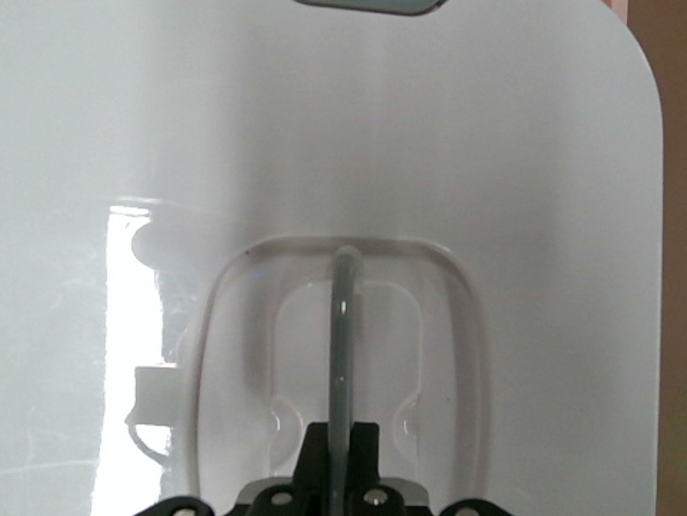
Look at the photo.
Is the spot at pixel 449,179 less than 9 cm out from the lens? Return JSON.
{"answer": false}

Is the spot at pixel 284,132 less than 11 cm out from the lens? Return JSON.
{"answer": false}

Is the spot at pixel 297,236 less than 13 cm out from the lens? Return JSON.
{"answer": false}

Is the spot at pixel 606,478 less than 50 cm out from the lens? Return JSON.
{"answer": true}

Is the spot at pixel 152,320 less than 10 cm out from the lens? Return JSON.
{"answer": false}

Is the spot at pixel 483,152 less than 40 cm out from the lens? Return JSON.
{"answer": true}

